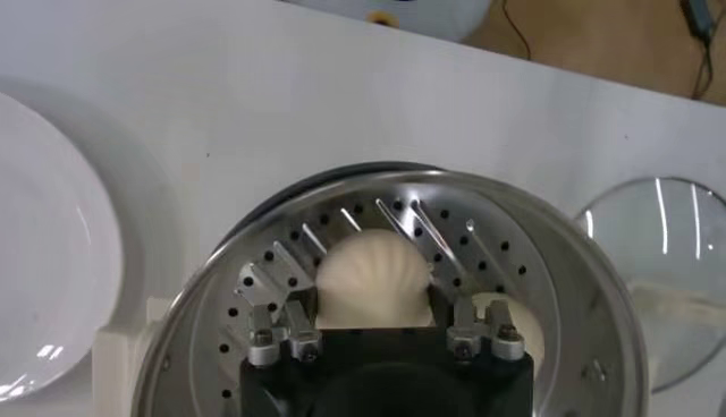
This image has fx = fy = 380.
**How much depth separates the spot at pixel column 474, row 231 from the spot at pixel column 163, row 281?
(1) 58 millimeters
(2) 125 millimeters**
2

**Pick the farther one: the spot at pixel column 337, row 126 or the spot at pixel column 386, row 274.
(1) the spot at pixel column 386, row 274
(2) the spot at pixel column 337, row 126**
2

**What distance is the spot at pixel column 549, row 400 from the camera at?
(1) 153 millimeters
(2) 280 millimeters**
2

**how much deeper in the frame is the spot at pixel column 415, row 83 than the spot at pixel column 304, row 281
(1) 60 millimeters
(2) 175 millimeters
(3) 85 millimeters
(4) 122 millimeters**
4

**Not the pixel distance, the real one: how far is the spot at pixel column 415, row 83 from the spot at pixel column 386, row 274?
(1) 452 millimeters
(2) 241 millimeters**
2

